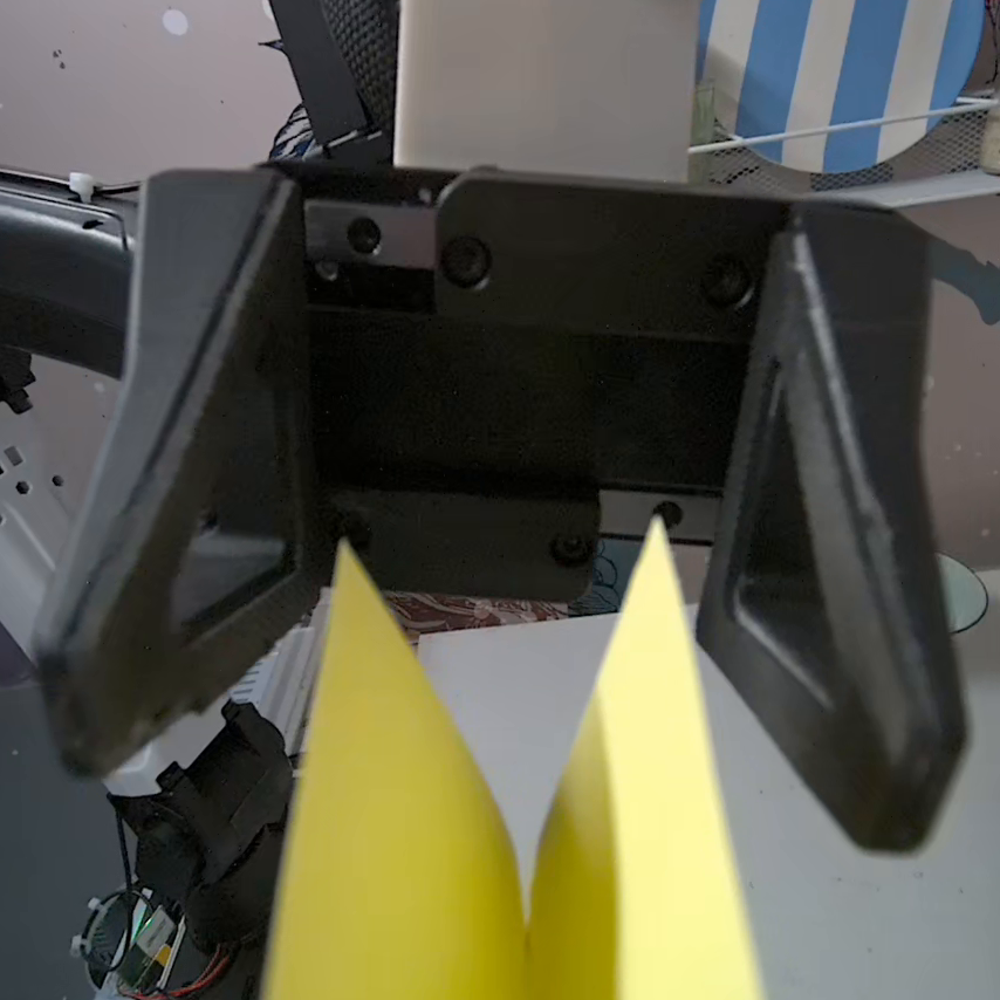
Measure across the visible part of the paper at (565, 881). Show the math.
True size ~ 3.2 cm
Edges: (281, 881), (738, 881)
Size in pixels = 738 - 281 = 457 px
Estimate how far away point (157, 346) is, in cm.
9.1
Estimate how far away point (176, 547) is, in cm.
8.2
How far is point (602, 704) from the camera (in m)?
0.08
